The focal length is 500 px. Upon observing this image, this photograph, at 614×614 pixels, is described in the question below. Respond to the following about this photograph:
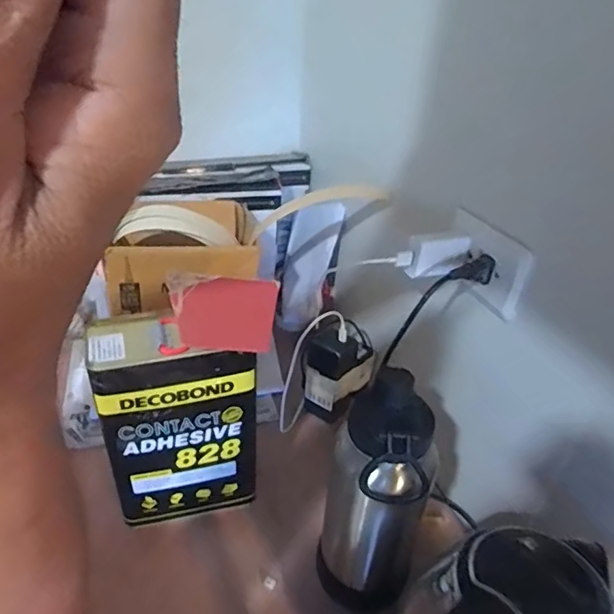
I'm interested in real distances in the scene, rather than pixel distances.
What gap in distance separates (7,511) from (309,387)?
58.1 cm

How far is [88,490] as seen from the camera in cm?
55.5

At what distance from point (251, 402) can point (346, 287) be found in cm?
40.0

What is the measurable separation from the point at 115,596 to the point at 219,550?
11.8 centimetres

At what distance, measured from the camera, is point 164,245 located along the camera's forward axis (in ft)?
2.17

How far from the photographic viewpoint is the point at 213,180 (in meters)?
0.85

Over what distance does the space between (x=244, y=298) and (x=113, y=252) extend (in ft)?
0.82

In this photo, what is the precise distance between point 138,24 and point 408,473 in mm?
378

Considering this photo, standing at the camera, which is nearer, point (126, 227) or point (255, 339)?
point (255, 339)

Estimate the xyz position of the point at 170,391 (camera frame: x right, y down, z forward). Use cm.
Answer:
(-13.2, 8.1, 46.8)

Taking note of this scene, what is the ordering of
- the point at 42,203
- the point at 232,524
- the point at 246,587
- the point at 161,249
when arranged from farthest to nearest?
the point at 161,249 > the point at 232,524 > the point at 246,587 > the point at 42,203

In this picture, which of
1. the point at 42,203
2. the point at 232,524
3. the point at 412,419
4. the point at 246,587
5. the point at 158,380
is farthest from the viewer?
the point at 232,524

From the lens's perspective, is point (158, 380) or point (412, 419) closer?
point (412, 419)

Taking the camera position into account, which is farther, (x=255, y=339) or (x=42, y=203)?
(x=255, y=339)

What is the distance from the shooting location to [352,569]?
1.541 feet

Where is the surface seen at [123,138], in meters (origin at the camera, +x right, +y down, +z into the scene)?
(-0.037, -0.034, 0.102)

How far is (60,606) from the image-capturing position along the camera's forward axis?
0.674 ft

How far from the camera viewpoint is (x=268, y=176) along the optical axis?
86.6 centimetres

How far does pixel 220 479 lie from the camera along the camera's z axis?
0.55 metres

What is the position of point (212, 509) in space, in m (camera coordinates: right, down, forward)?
(-0.114, 0.244, 0.577)

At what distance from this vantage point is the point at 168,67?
10.8 cm

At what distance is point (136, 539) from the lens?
0.54m

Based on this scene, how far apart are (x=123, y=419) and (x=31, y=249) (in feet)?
1.35
